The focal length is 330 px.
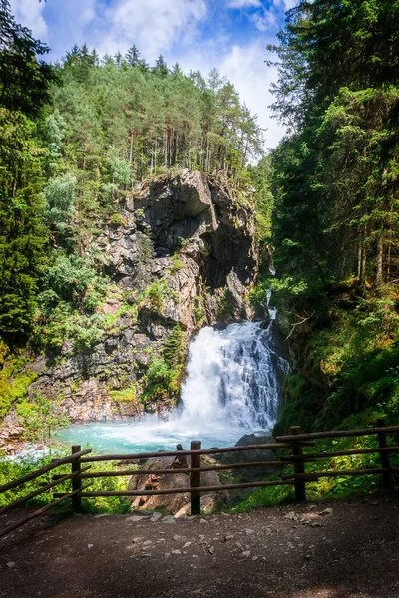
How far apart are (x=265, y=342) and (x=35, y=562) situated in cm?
2332

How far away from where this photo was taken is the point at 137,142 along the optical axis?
36.2m

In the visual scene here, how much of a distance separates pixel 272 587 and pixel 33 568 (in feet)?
9.85

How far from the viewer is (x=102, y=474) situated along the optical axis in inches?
226

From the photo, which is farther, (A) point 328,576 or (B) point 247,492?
(B) point 247,492

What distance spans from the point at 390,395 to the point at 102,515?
6.69 m

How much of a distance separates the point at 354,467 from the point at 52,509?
548 centimetres

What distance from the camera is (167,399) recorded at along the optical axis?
24328mm

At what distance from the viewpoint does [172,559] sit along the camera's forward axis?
4.20m

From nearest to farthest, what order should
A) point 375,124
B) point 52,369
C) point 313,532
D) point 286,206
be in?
point 313,532, point 375,124, point 286,206, point 52,369

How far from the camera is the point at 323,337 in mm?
12023

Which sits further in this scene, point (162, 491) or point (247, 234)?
point (247, 234)

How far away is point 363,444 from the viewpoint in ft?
22.8

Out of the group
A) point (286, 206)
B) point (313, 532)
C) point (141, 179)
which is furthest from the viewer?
point (141, 179)

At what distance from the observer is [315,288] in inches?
523

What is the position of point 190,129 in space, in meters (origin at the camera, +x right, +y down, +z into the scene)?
(-1.02, -18.31, 35.84)

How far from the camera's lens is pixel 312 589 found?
3326 millimetres

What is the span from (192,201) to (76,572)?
2914 cm

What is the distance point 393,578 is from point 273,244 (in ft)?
47.8

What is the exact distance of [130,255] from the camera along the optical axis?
1127 inches

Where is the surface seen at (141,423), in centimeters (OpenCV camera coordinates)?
(-406, 864, 2316)

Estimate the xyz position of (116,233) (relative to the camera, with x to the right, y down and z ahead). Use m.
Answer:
(-7.21, -5.66, 28.83)

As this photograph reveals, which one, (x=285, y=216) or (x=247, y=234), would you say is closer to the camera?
(x=285, y=216)
